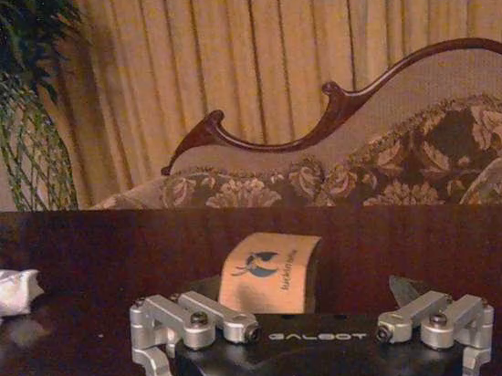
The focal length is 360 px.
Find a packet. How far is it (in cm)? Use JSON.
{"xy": [271, 273], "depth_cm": 23.4}
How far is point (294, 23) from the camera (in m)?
1.99
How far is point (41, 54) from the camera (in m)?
1.78
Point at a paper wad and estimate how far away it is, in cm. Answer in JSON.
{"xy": [16, 292], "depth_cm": 29.1}
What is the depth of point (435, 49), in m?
1.42
